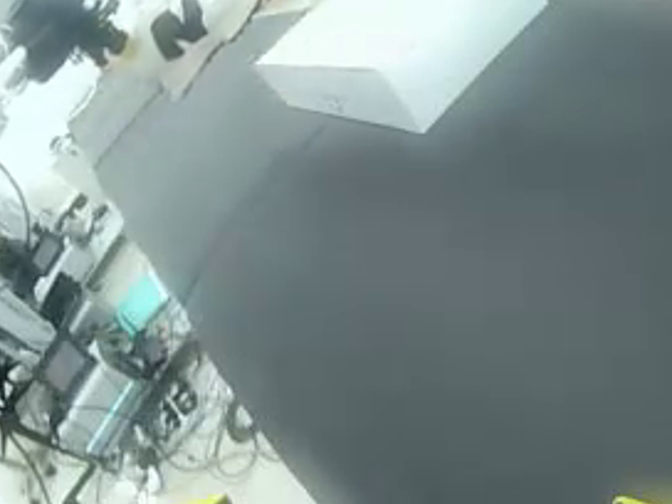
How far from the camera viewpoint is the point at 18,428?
1.84m

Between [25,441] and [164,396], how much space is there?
1631mm

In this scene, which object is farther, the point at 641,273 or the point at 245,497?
the point at 245,497

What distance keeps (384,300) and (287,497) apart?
1.10m

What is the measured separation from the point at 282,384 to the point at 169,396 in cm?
159.1

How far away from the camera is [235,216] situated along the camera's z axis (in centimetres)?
78.1

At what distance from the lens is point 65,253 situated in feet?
10.18

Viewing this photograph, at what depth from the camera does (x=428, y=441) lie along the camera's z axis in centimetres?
38.2

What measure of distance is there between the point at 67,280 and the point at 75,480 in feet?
3.13

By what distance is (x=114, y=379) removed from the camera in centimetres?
187.6

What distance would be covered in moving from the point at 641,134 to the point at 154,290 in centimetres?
218.4

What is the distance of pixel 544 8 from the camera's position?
0.64 metres

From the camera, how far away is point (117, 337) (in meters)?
2.22

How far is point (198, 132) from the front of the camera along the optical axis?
113.7 centimetres

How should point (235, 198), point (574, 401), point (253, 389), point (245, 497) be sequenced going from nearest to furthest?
point (574, 401)
point (253, 389)
point (235, 198)
point (245, 497)

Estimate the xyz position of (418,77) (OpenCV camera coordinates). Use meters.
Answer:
(0.089, -0.204, 0.579)

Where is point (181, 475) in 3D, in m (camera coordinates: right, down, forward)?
(-0.582, 0.775, 1.700)

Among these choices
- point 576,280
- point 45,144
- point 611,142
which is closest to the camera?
point 576,280

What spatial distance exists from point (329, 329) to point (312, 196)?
0.722 ft

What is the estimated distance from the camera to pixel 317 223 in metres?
0.64

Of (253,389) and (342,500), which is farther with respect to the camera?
(253,389)

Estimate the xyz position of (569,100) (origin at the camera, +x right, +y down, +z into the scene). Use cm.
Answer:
(24.1, -17.0, 50.3)
